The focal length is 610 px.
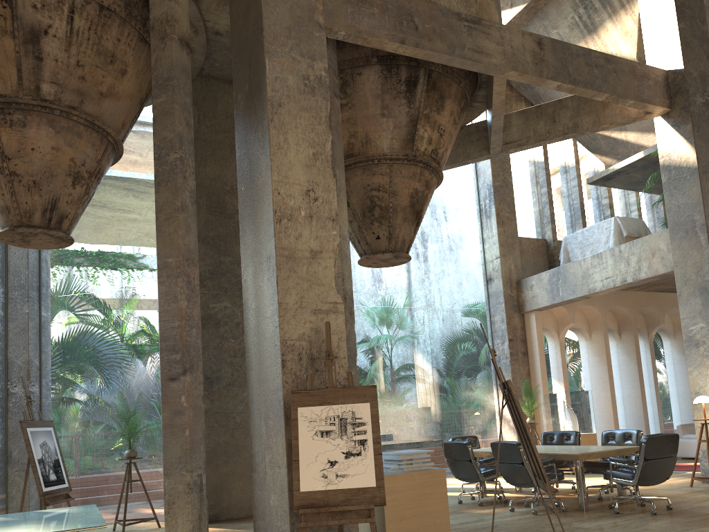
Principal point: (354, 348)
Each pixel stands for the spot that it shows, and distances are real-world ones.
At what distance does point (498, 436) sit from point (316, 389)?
1751 inches

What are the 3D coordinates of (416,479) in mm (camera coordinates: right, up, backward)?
(613, -1293, -6023)

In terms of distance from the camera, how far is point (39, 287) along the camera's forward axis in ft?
31.4

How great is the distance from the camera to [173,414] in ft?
20.4

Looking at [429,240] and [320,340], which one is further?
[429,240]

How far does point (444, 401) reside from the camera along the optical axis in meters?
55.0

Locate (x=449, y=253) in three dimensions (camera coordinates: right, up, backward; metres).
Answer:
(8.71, 8.64, -55.66)

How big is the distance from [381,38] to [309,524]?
18.6ft

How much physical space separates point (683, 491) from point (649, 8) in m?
7.54

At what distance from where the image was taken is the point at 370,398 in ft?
16.0

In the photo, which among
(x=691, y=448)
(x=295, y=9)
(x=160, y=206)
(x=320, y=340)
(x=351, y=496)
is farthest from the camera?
(x=691, y=448)

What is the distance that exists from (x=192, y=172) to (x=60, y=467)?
4.09 m

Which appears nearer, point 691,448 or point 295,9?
point 295,9

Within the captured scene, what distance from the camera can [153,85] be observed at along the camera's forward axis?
6675 millimetres

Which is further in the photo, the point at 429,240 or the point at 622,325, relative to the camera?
the point at 429,240

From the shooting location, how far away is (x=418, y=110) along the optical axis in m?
8.44

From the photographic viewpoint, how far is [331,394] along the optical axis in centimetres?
488

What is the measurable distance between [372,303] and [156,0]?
156ft

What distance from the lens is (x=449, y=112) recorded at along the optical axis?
882 centimetres

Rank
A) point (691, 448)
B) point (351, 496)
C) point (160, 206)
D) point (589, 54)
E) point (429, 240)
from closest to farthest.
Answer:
point (351, 496), point (160, 206), point (589, 54), point (691, 448), point (429, 240)

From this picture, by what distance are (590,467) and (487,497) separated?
5.15 feet

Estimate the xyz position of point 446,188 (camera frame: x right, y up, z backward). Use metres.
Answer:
(8.71, 15.20, -57.75)

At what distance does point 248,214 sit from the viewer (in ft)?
19.8
